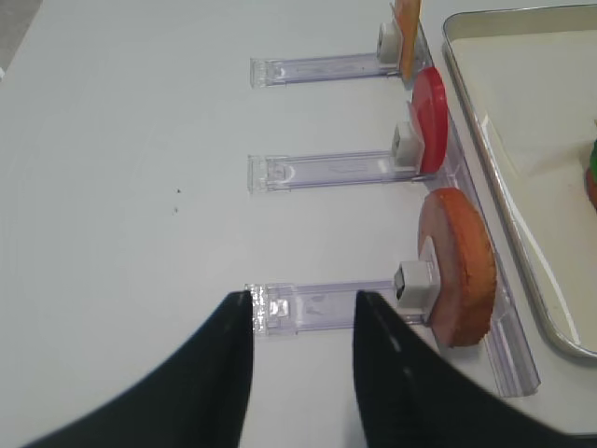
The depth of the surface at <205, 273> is 37.1 cm.
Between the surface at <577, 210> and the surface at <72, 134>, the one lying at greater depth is the surface at <72, 134>.
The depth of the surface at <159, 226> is 40.3 cm.
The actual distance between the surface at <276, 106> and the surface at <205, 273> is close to 20.0 cm.
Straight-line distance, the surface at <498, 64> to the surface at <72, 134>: 45.0 cm.
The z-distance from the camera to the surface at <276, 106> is 48.2 cm.
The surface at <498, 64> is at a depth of 47.8 cm.
